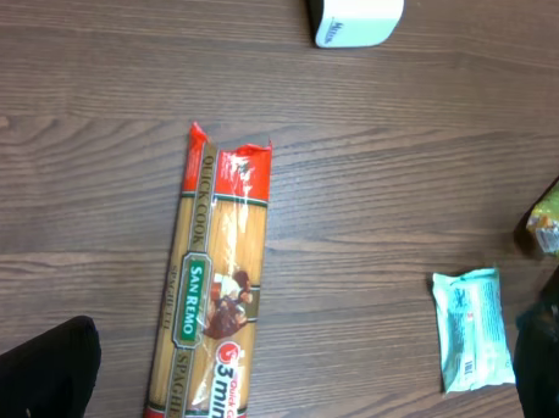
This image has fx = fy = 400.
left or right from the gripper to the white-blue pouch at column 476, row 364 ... Right.
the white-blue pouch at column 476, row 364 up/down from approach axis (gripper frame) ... Down 27.4 centimeters.
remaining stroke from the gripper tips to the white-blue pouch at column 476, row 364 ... 23.2 centimeters.
